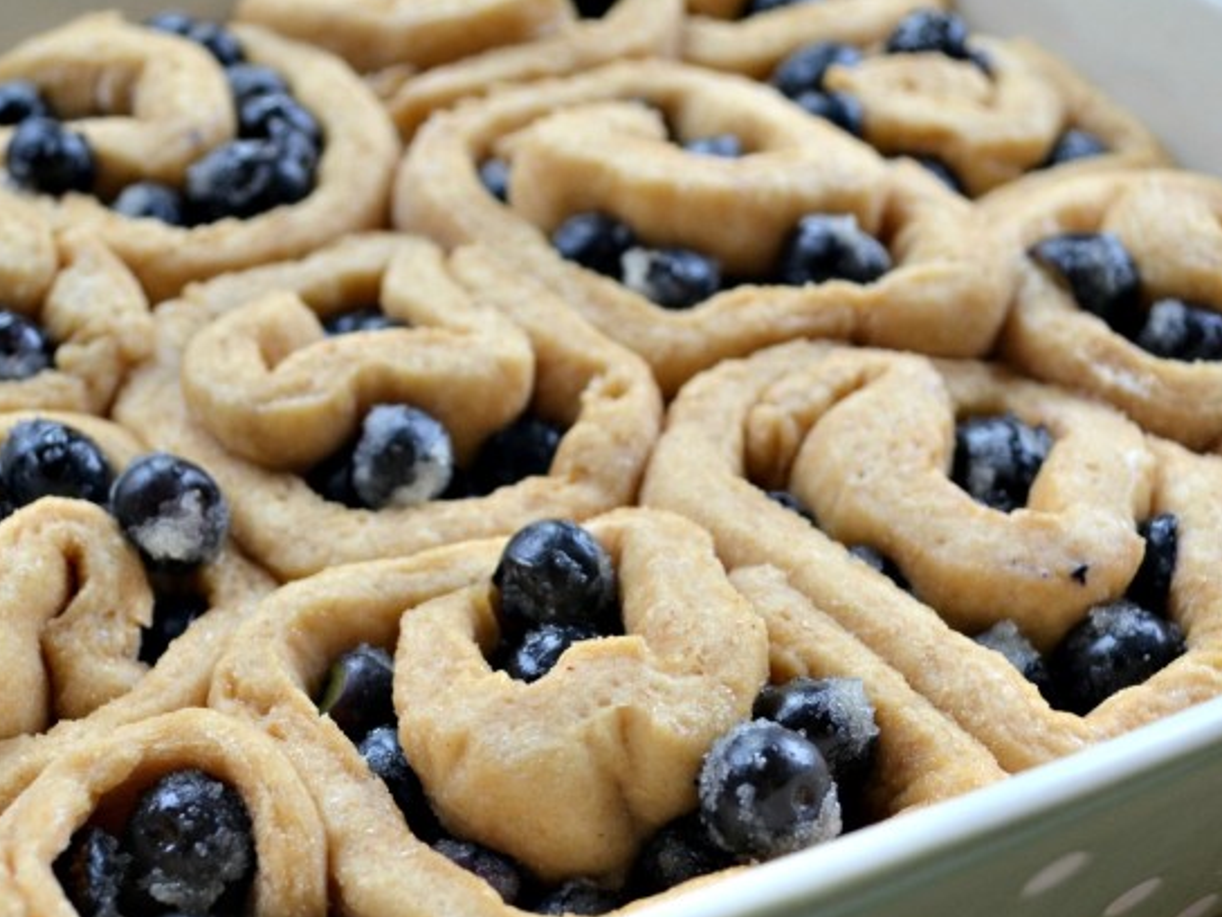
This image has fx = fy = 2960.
the depth at the unbaked dough roll seen at (928, 643), in m? Format: JSON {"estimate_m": 0.310}
hey which is further back, the blueberry seen at (185, 843) or pixel (931, 131)
Format: JSON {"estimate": "pixel (931, 131)"}
Range to pixel (290, 241), in m? Format: JSON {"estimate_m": 0.373}
Camera distance of pixel (353, 149), in m? Format: JSON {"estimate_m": 0.389}
distance camera pixel (207, 758)
(Unit: m) Format: JSON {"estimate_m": 0.289}
How distant is the blueberry seen at (185, 843) from the unbaked dough roll seen at (928, 643), in m? Format: JSON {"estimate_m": 0.082}
